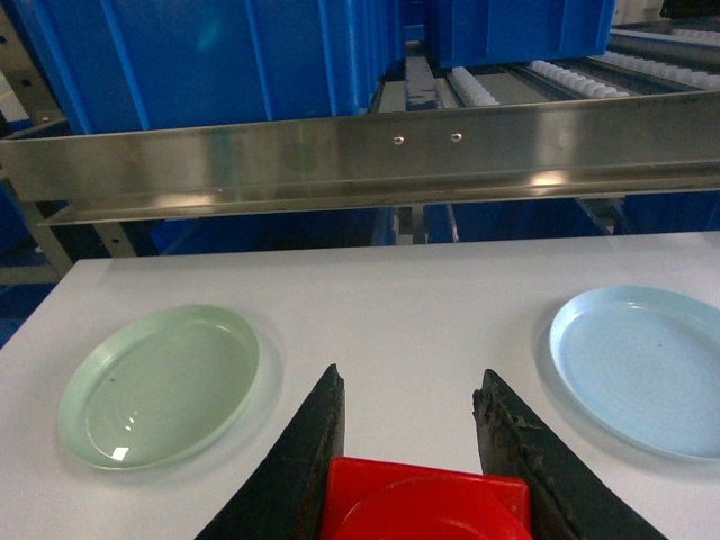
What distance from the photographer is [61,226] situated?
2.103 feet

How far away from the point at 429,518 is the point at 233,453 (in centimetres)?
34.3

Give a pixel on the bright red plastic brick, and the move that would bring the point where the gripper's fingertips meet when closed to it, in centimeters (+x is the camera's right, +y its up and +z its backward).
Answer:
(428,505), offset (0.0, -1.0, 3.6)

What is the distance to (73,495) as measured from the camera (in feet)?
1.170

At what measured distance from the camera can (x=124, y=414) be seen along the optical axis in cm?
40.6

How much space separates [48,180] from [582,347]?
58.4 cm

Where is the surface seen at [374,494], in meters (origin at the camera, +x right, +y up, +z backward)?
(0.001, -0.033, -0.069)

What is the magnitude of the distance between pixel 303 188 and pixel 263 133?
0.068 metres

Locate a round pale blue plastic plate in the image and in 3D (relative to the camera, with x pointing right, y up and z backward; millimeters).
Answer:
(644, 366), at (248, -77, -399)

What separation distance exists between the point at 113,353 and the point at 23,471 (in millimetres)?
126

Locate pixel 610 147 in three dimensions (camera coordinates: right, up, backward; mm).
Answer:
(237, 128, -434)

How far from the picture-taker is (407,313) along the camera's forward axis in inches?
18.95

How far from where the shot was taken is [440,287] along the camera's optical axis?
1.674ft

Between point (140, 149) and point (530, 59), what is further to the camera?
point (530, 59)

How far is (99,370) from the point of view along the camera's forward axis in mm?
452

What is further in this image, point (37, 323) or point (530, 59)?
point (530, 59)

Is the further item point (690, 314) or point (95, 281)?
point (95, 281)

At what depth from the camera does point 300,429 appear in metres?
0.075

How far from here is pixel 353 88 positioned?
1.403 ft
